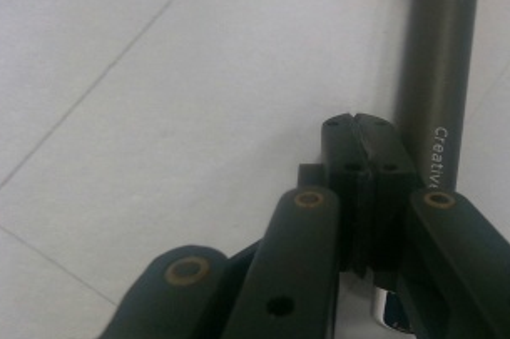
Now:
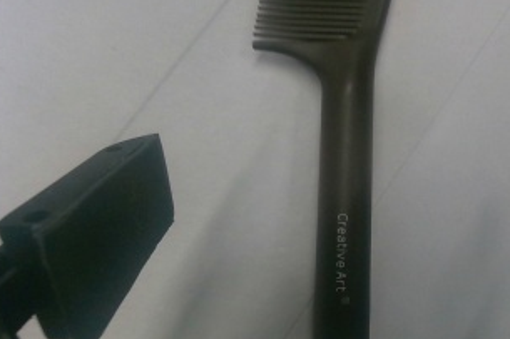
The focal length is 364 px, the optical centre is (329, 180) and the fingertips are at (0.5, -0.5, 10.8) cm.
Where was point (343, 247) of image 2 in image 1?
[439, 167]
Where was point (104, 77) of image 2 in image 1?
out of view
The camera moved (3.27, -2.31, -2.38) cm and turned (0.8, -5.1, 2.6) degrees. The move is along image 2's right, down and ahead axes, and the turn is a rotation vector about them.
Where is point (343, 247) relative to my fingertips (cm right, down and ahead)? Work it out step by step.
In image 1: (439, 167)
Lens distortion: small
Corrected for the turn = (439, 167) rotated by (-0.8, 5.1, -2.6) degrees = (475, 166)
Shift in x = 475 − 343 = 132 px
Pixels from centre = 475 − 329 = 146 px
Depth = (focal length × move right − pixels from centre × move ahead) / shift = (364 × 3.27 − 146 × (-2.38)) / 132 = (1190.28 − (-347.48)) / 132 = 1537.76 / 132 = 11.6 cm
Right of the camera = (x − centre x) × depth / focal length = (343 − 329) × 11.6 / 364 = 0.4 cm
Down from the camera = (y − centre y) × depth / focal length = (247 − 180) × 11.6 / 364 = 2.1 cm
Offset = (right, down, depth) − fingertips = (0.4, 2.1, 11.6) − (0.5, -0.5, 10.8) = (-0.1, 2.6, 0.8) cm
Between the fingers? no
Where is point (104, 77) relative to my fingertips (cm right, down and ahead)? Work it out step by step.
In image 1: out of view, so can't triangulate
Depth by eye ≈ 13.2 cm
Right of the camera = (x − centre x) × depth / focal length = (104 − 329) × 13.2 / 364 = -8.2 cm
Down from the camera = (y − centre y) × depth / focal length = (77 − 180) × 13.2 / 364 = -3.7 cm
Offset = (right, down, depth) − fingertips = (-8.2, -3.7, 13.2) − (0.5, -0.5, 10.8) = (-8.7, -3.2, 2.4) cm
Between the fingers? no
